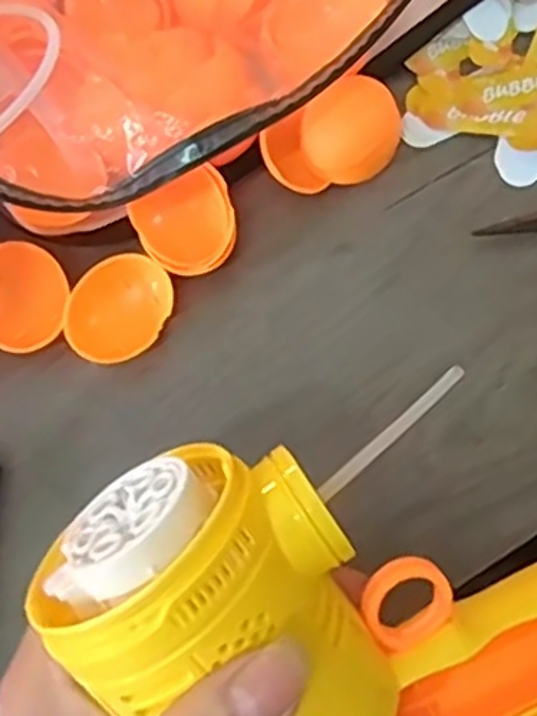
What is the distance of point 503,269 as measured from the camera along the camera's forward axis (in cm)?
31.4

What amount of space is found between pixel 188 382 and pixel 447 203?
0.12 meters

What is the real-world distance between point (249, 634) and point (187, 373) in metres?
0.14

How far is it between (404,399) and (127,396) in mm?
102

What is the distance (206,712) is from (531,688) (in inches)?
4.78

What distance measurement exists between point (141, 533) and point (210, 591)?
2.0 centimetres

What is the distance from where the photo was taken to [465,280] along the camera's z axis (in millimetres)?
316

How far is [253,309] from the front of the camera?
32.6cm

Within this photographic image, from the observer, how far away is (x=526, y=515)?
0.30 metres

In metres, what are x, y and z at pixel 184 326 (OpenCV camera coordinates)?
(-0.032, -0.012, 0.325)

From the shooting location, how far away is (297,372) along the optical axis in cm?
31.8

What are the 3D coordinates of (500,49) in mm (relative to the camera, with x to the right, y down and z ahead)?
(96, -128, 338)

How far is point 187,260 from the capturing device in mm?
315

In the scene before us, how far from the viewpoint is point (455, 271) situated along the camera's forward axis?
1.039 feet

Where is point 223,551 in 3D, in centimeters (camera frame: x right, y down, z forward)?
(-1.0, 4.2, 19.0)

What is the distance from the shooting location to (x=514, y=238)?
31.7 cm

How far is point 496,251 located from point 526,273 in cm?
1.4

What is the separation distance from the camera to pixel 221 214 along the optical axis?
1.047 feet
